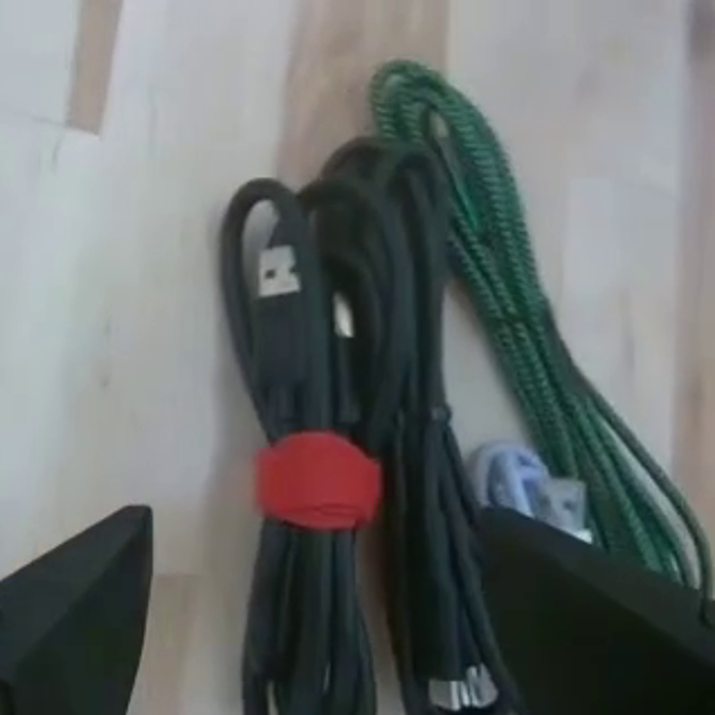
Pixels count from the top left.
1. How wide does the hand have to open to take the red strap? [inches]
1.0 in
